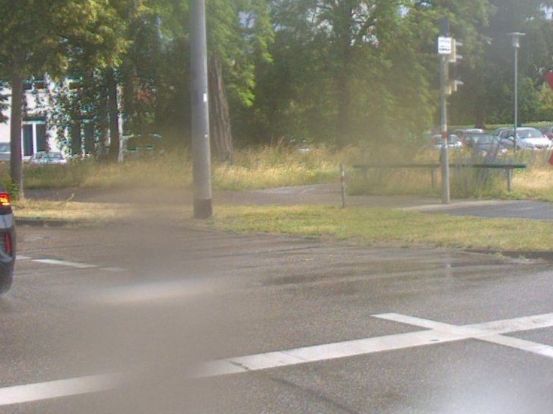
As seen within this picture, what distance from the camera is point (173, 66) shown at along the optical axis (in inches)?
1819

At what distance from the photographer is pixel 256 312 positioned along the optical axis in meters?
11.1

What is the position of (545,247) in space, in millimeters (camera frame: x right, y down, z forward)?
(3460, 507, 15489)

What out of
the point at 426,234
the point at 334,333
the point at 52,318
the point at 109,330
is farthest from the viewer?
the point at 426,234

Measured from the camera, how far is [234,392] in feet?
24.5

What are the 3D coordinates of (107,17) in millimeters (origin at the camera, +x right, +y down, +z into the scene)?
(-3692, -3967, 26856)

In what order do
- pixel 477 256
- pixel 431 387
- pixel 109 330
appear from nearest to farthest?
pixel 431 387
pixel 109 330
pixel 477 256

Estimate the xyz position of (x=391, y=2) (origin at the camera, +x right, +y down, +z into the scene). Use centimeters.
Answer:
(402, -682, 4214)

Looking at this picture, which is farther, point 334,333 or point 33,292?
point 33,292

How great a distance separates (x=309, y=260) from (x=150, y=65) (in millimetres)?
30065

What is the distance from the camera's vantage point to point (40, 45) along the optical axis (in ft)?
86.1

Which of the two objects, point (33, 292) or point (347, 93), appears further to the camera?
point (347, 93)

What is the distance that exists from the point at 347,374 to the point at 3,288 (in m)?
5.03

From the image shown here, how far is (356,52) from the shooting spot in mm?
41948

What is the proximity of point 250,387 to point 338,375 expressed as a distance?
629 millimetres

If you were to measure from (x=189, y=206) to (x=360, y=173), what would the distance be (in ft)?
19.6

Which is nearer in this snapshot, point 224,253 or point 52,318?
point 52,318

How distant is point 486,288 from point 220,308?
271cm

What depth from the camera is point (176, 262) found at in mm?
15714

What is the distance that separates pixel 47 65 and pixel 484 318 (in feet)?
59.8

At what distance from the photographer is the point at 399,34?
41654 millimetres

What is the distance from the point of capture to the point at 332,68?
1617 inches

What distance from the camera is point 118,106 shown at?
44.1 m
